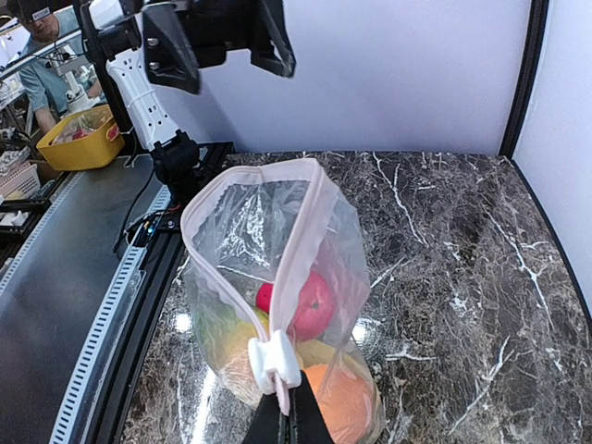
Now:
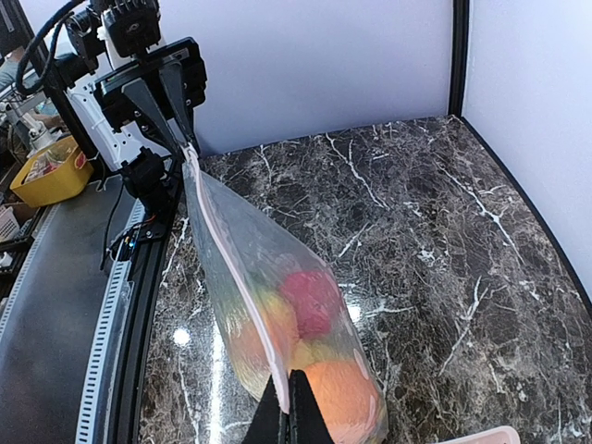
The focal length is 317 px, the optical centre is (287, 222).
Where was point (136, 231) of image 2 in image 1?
[157, 218]
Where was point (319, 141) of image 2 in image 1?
[365, 158]
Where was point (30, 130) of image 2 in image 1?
[67, 92]
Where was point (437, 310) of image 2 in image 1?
[460, 365]
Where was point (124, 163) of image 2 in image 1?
[157, 143]
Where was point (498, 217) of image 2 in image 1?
[535, 276]
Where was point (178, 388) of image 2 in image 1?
[172, 395]
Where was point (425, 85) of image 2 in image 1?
[482, 120]
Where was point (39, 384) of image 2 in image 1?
[28, 356]
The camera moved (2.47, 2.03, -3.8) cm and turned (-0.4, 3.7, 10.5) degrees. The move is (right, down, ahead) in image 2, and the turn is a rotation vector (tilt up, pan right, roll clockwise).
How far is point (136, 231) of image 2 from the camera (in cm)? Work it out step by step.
Same point in image 1: (157, 218)
Lens distortion: too large to triangulate
Depth by eye ~ 63.6 cm
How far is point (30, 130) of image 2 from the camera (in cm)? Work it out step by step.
Same point in image 1: (67, 92)
Lens distortion: too large to triangulate
Depth by eye ~ 104.3 cm
